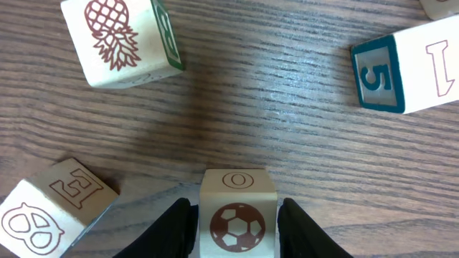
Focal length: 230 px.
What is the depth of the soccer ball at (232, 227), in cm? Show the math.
Real span ~ 2.1 cm
Edges: (210, 227), (265, 227)
Apparent span = 265 - 210 = 55 px
Distance from the camera = focal length * real span / apparent span = 230 * 2.1 / 55 = 8.8 cm
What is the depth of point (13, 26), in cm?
10.7
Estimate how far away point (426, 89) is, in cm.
8.1
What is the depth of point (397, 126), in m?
0.11
